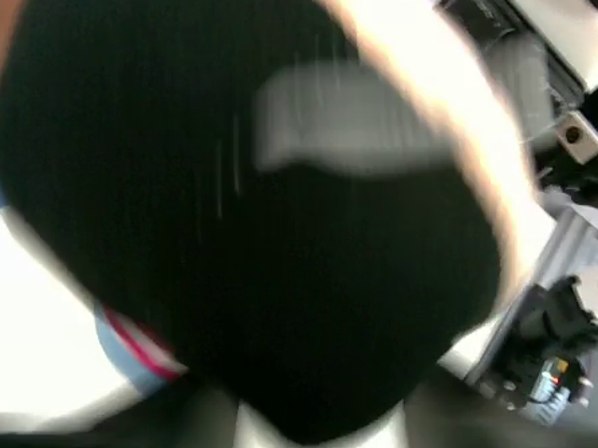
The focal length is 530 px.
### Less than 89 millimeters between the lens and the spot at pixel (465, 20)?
No.

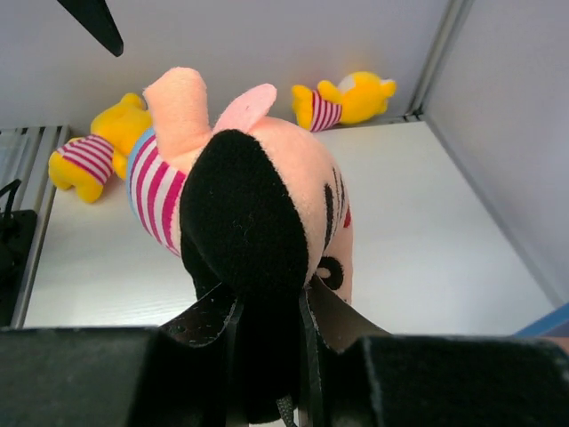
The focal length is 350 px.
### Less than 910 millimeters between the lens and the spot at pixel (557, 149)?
Yes.

